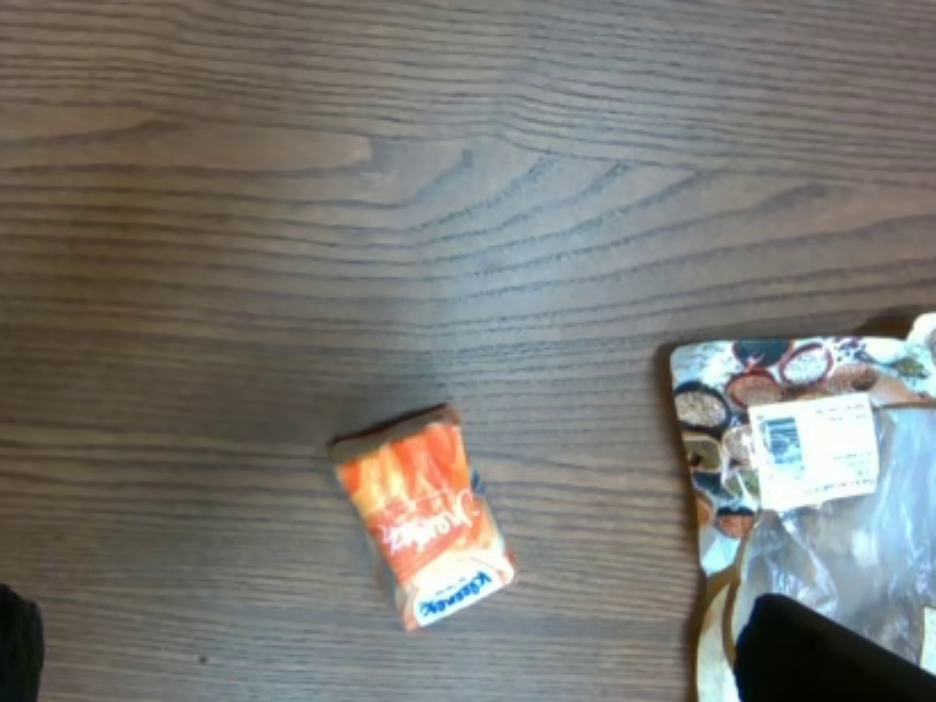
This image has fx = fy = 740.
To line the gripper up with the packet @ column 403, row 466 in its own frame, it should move 0.01 m right and 0.08 m down.
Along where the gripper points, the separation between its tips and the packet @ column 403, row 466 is 0.16 m.
